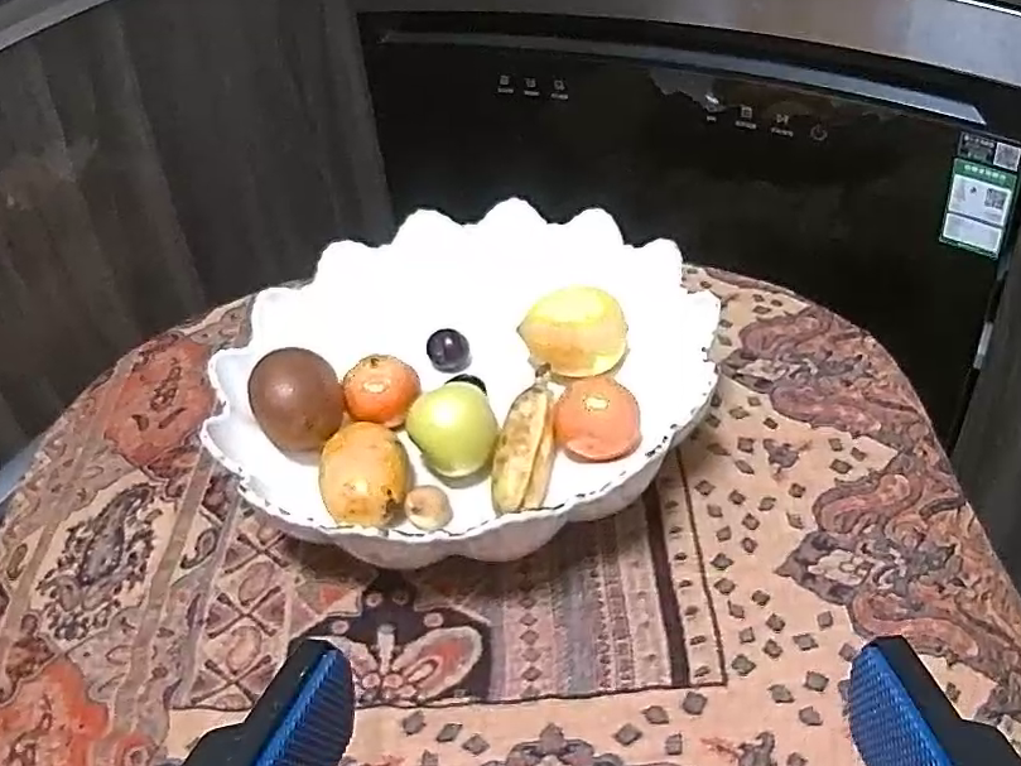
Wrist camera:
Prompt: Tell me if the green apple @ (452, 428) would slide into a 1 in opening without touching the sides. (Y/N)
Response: N

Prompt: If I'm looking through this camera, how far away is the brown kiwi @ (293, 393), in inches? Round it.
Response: About 16 in

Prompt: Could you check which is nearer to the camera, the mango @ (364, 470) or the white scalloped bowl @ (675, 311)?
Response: The mango

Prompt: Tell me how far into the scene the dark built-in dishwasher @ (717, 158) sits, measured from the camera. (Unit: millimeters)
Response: About 559 mm

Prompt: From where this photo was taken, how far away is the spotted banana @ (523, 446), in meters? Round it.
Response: About 0.39 m

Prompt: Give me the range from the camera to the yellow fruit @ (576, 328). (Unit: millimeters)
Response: About 434 mm

